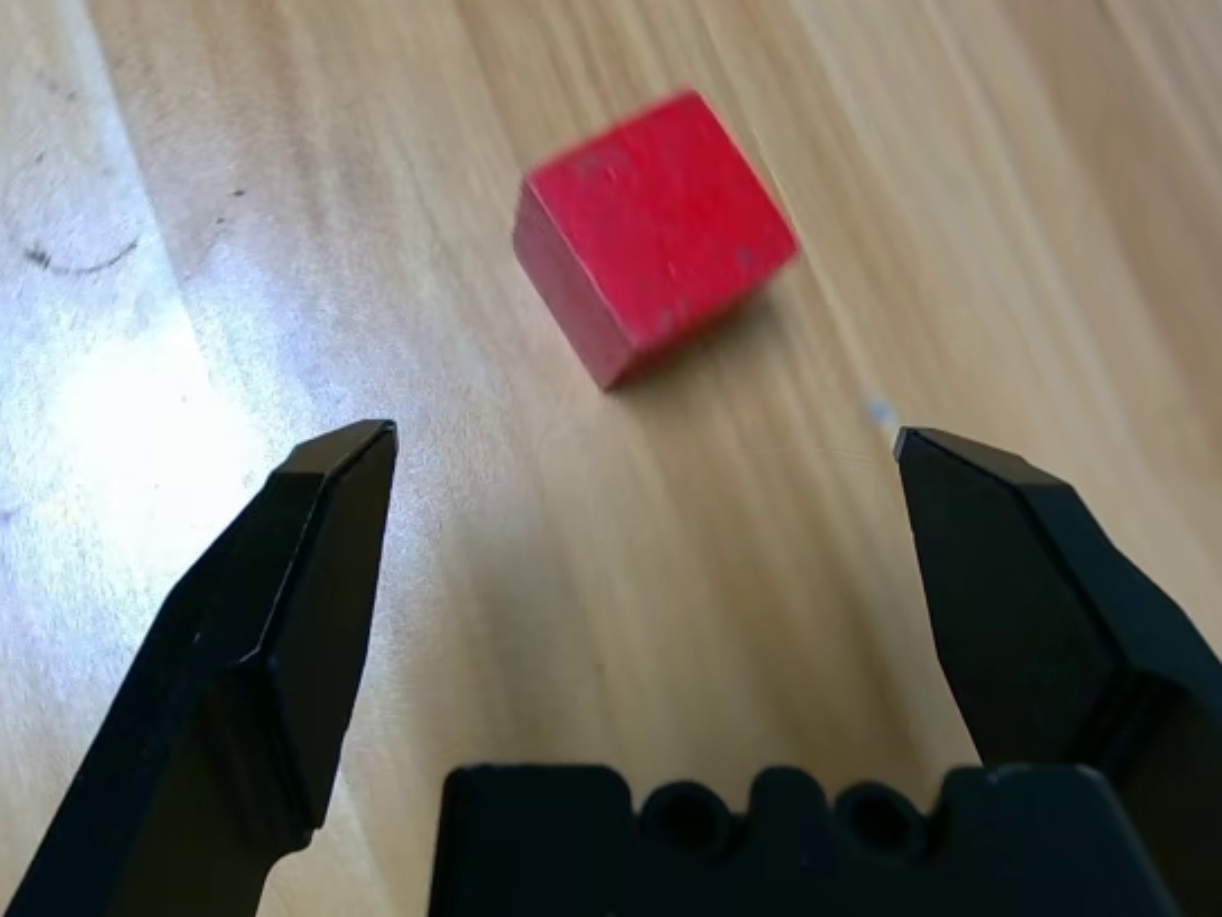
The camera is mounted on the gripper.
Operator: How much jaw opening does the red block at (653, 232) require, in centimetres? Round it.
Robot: approx. 5 centimetres
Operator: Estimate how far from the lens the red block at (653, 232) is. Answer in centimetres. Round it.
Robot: approx. 16 centimetres
